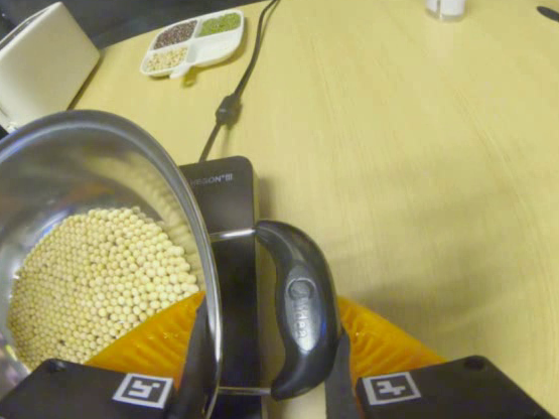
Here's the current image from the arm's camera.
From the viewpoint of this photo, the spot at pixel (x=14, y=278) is 20.3 cm away.
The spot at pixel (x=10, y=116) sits 33.3 cm from the camera.
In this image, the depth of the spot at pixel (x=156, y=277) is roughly 18.7 cm.
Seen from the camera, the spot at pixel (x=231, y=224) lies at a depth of 20.6 cm.
